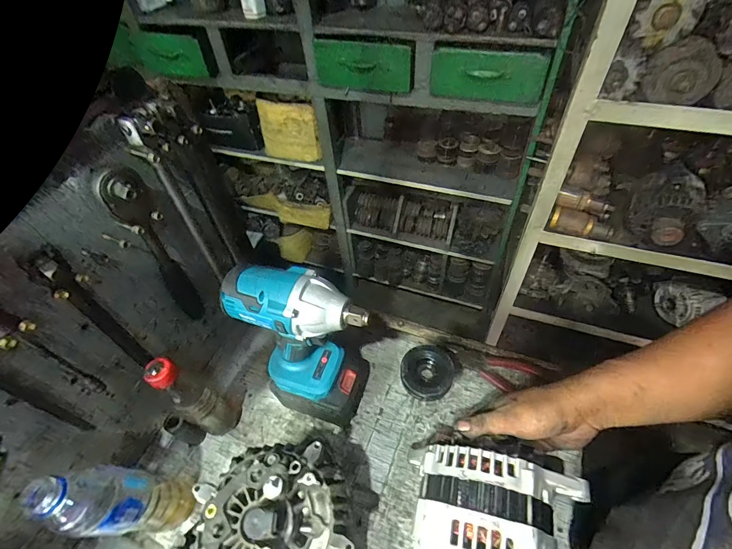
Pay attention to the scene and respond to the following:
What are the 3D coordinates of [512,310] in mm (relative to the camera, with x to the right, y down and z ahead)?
(486, 119, 1195)

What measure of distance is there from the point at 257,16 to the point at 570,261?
1187mm

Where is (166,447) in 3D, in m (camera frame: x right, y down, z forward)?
(-0.297, 0.257, 0.537)

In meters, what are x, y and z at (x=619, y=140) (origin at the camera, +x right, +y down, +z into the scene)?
(0.616, -0.325, 0.875)

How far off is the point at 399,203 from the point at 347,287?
1.884 ft

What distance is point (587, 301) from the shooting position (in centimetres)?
108.8

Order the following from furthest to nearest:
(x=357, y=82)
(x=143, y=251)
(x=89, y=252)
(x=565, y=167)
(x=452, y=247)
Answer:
(x=452, y=247) → (x=357, y=82) → (x=565, y=167) → (x=143, y=251) → (x=89, y=252)

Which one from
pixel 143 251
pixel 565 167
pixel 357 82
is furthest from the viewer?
pixel 357 82

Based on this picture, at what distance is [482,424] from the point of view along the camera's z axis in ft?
1.309

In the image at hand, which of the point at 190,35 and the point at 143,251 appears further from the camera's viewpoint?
the point at 190,35

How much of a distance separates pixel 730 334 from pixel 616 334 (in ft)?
2.905

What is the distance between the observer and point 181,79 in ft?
4.027

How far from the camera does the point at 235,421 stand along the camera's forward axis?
1.769ft

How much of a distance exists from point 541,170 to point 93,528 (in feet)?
3.664

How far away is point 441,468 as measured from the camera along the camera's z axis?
0.383 meters

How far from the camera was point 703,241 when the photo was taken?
0.793 m

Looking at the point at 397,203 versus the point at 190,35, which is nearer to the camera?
the point at 190,35

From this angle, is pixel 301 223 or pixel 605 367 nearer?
pixel 605 367

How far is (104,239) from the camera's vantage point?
380 millimetres

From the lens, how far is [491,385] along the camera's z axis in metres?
0.557

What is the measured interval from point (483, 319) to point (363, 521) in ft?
4.454

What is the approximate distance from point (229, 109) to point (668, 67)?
1.348 metres

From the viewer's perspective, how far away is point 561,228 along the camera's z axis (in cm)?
90.4
